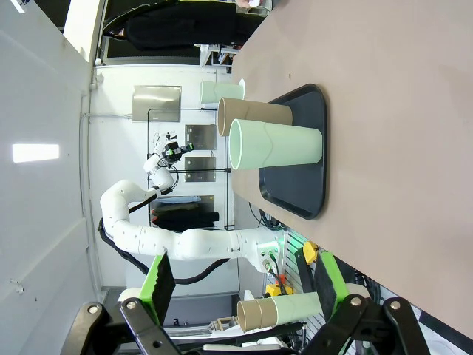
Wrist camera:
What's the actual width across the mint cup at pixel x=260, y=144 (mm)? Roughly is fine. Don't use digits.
seventy-two millimetres
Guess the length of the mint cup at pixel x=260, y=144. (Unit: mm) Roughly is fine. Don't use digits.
one hundred sixty-nine millimetres
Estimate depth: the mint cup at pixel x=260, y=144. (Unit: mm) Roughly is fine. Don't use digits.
four hundred twenty-three millimetres
